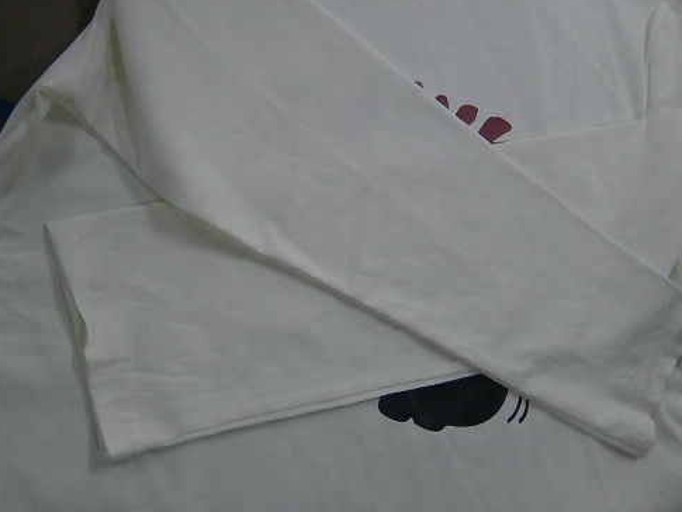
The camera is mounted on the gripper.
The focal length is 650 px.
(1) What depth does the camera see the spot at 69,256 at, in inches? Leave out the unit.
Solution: 12
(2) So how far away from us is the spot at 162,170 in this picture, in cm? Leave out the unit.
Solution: 32
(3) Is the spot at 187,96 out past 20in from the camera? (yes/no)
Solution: No
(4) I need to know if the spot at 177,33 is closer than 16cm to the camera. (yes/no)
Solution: No
